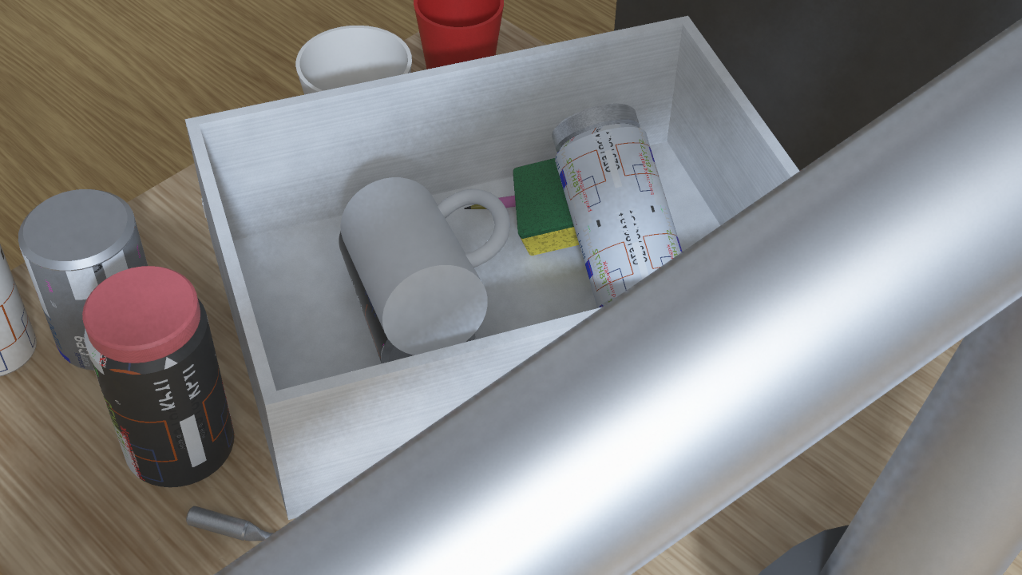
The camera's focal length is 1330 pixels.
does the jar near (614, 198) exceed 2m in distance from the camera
No
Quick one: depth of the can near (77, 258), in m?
0.844m
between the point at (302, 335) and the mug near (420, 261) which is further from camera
The point at (302, 335)
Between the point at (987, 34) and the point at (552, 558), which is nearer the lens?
The point at (552, 558)
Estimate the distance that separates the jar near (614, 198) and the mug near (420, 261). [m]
0.170m
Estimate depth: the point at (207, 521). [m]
0.831m
